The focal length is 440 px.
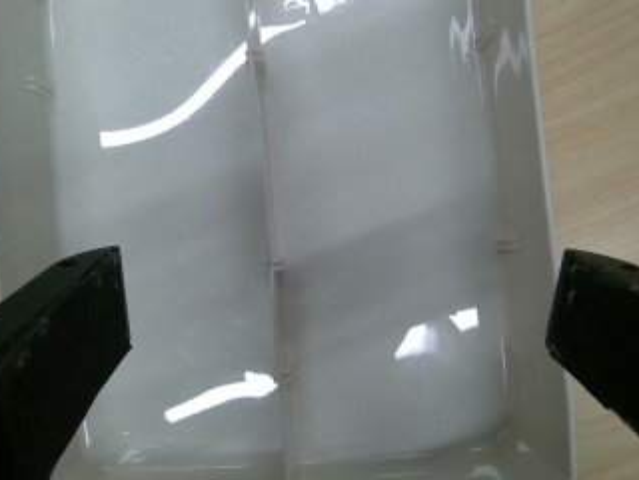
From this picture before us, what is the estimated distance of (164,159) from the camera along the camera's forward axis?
0.161 metres

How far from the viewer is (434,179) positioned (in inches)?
6.32

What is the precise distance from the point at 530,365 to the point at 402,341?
0.153 feet

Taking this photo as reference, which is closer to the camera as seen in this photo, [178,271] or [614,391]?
[614,391]

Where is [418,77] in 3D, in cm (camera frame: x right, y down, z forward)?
(3.6, -6.0, 16.1)

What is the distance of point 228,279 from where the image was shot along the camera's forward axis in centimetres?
16.1

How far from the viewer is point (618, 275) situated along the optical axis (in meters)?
0.078

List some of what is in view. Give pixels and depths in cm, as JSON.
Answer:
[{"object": "tray", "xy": [274, 201], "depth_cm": 16.1}]

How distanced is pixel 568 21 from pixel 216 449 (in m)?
0.203

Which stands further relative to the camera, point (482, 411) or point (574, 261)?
point (482, 411)

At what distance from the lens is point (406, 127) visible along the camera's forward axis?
16.1 centimetres

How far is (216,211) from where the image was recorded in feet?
0.528

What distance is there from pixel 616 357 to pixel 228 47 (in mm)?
152

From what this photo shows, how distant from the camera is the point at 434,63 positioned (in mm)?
161

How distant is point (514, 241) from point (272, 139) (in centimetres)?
9.6

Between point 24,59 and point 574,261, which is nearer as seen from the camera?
point 574,261

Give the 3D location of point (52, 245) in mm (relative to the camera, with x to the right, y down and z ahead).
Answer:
(-101, 2, 158)

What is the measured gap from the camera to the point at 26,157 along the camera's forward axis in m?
0.151
